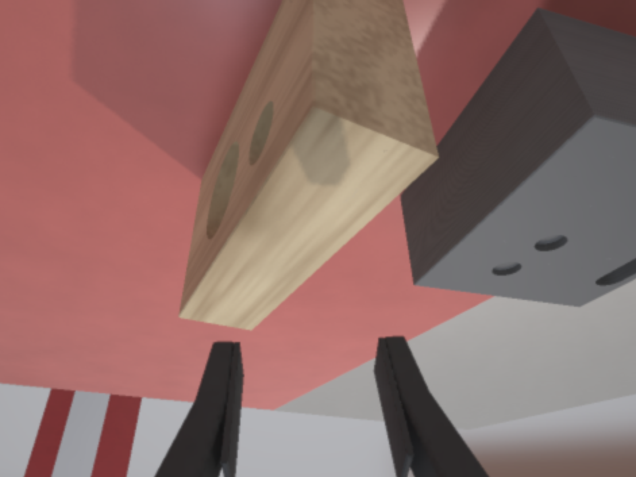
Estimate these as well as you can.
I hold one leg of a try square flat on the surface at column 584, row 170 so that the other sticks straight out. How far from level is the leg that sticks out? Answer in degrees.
90°
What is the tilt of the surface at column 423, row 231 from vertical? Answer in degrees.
0°
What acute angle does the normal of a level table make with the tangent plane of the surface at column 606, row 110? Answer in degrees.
0°
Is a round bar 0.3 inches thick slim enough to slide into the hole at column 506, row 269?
yes
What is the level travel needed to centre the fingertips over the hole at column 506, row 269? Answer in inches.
4.3 inches
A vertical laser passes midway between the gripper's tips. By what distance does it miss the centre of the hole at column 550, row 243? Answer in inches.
4.2 inches
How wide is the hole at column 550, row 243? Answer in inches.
0.5 inches
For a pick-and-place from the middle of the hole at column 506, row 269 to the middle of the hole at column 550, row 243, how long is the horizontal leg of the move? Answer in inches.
0.9 inches
